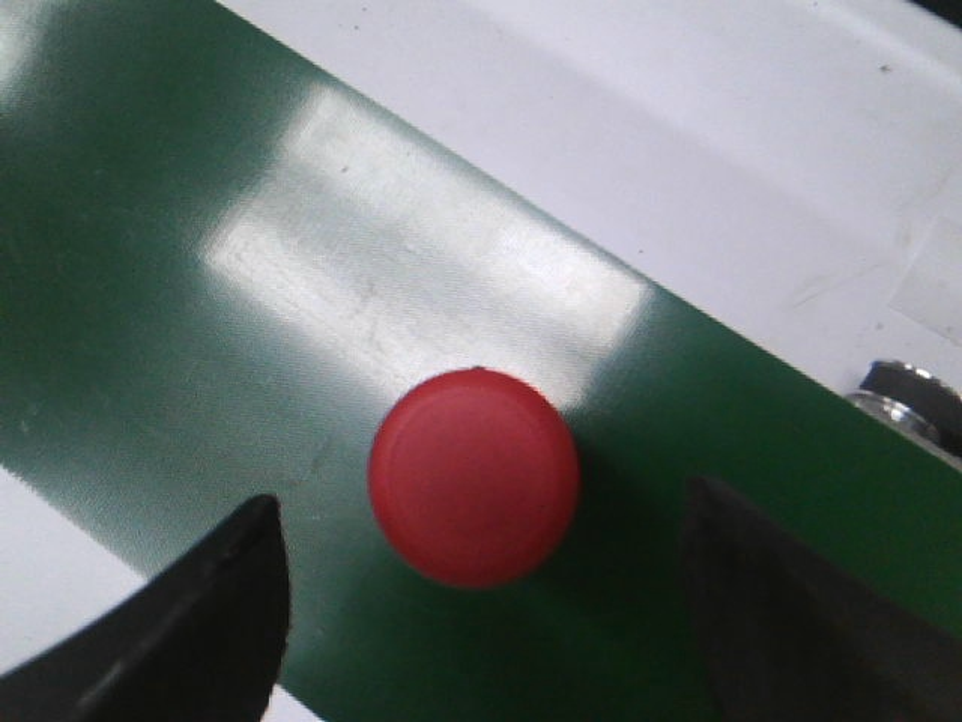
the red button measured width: 40 millimetres.
